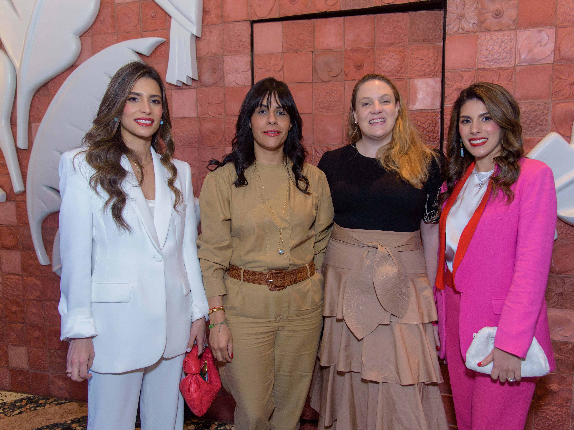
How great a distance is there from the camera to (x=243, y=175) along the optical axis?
1.77m

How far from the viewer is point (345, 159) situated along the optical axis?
1.97 m

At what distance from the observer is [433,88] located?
211cm

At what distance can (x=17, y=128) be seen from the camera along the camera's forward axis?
8.73ft

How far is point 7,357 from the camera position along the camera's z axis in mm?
2936

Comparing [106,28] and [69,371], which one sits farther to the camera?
[106,28]

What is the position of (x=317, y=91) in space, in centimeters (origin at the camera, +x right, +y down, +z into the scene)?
(18, -70, 227)

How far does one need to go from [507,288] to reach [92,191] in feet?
5.22

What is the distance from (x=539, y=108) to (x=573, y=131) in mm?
194

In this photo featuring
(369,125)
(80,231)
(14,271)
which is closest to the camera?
(80,231)

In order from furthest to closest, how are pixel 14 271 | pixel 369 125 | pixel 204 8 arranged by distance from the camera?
pixel 14 271, pixel 204 8, pixel 369 125

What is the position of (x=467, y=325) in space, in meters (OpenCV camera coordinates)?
(0.72, 0.44, 1.57)

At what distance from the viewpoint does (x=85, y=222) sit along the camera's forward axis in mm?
1460

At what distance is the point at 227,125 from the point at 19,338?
2.15 metres

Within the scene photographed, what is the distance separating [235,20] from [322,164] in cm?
101

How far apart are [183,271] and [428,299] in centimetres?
106

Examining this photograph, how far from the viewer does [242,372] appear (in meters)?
1.72

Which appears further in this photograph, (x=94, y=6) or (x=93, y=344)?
(x=94, y=6)

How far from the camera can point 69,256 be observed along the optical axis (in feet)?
4.78

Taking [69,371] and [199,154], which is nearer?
[69,371]

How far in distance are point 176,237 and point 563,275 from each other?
195 centimetres

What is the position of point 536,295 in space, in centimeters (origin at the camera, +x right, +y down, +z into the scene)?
(90, 29, 142)

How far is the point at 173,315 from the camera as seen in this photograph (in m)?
1.61
